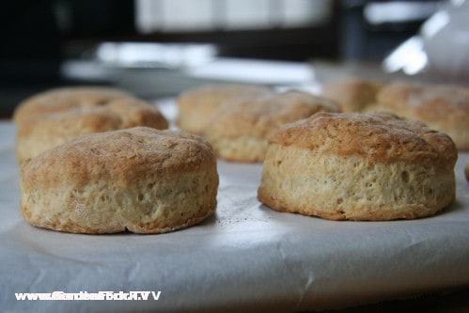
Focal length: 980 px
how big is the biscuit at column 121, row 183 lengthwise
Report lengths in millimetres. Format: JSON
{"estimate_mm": 66}
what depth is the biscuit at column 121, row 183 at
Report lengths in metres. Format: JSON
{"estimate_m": 0.32}
